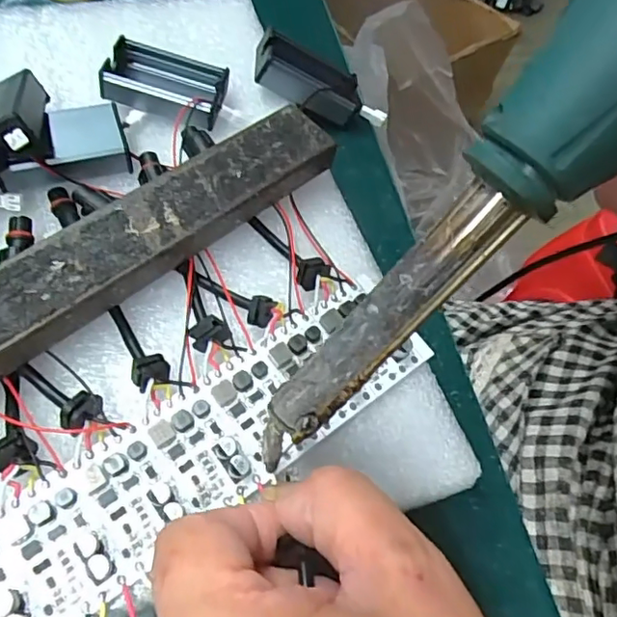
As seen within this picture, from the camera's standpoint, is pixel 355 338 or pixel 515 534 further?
pixel 515 534

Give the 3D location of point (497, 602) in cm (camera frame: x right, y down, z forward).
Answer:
(6.2, 9.6, 19.2)

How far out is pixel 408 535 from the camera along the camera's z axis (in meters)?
0.142

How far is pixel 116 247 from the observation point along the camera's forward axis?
19.8cm

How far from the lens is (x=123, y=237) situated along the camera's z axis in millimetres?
200

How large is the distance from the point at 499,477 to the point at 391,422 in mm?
47

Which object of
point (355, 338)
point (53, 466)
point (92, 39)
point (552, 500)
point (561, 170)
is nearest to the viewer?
point (561, 170)

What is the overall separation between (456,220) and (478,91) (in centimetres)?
98.8

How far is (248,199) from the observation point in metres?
0.217

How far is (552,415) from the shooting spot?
0.805 feet

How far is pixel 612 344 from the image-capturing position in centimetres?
27.8

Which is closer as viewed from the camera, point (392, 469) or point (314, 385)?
point (314, 385)

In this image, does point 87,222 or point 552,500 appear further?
point 552,500

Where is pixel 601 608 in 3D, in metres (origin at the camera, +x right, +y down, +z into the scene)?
(0.102, 0.105, 0.206)

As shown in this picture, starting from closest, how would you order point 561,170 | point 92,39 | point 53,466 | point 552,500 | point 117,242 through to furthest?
1. point 561,170
2. point 53,466
3. point 117,242
4. point 552,500
5. point 92,39

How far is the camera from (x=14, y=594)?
0.160 meters

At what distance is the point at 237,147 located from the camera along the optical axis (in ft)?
0.745

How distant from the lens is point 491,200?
0.139m

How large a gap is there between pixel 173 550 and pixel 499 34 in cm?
103.4

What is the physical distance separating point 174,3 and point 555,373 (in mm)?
262

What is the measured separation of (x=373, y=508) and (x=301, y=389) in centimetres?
3.5

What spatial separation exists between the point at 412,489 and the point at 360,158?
0.163 meters

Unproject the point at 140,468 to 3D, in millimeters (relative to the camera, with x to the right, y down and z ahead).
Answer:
(-52, 49, 180)
